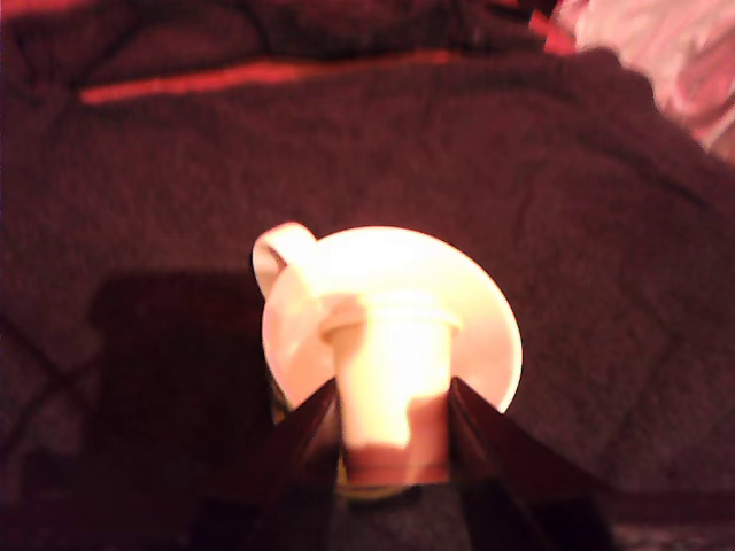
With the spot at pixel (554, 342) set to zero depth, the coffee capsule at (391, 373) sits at -15.4 cm.
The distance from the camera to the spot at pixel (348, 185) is 30.9 cm.
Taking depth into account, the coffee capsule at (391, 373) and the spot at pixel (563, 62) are 39.8 cm apart.
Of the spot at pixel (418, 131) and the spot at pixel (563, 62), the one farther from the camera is the spot at pixel (563, 62).
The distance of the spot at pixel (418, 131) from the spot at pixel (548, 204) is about 9.8 cm.
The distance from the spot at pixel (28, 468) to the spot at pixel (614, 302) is 28.0 cm.
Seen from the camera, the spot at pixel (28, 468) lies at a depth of 19.1 cm.
